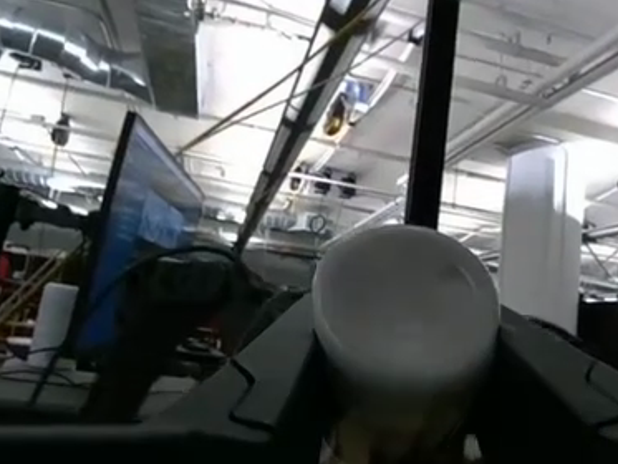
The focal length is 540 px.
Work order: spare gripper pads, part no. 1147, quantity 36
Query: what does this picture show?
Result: A low, upward-tilted view of a black gripper holding a pale rounded object in a workshop-like room with a monitor off to the left.
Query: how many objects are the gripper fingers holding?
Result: Just one
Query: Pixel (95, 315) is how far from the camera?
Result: about 94.6 cm
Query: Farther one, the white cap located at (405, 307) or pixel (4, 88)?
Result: pixel (4, 88)
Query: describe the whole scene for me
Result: The camera looks up past dark gripper jaws around a whitish round-ended object. A screen with a blue display stands on the left, and a thick white column is on the right. Overhead there's a white ceiling with exposed ductwork, pipes, cables and beams.
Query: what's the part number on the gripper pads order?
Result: 1147
